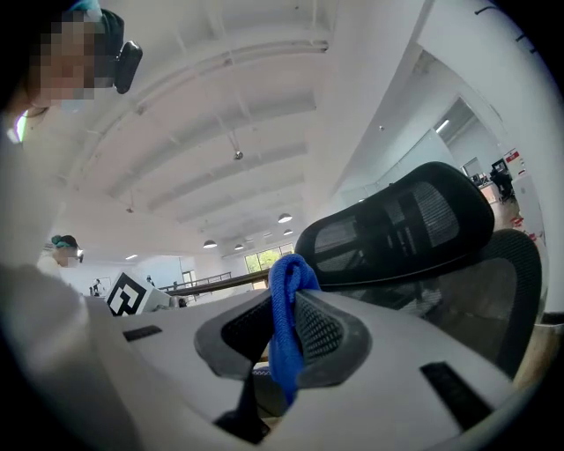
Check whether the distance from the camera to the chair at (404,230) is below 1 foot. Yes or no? yes
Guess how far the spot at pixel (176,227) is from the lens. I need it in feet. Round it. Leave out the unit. 15
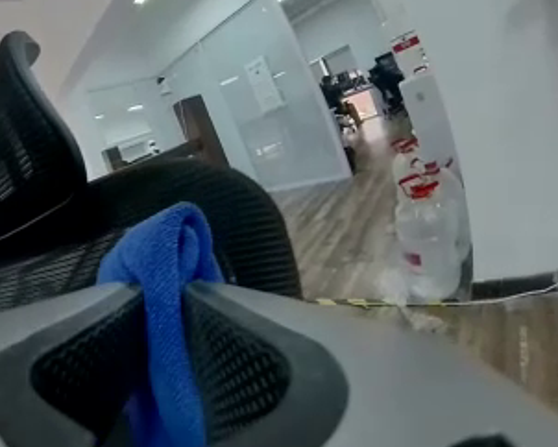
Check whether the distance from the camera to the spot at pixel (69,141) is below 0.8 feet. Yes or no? yes
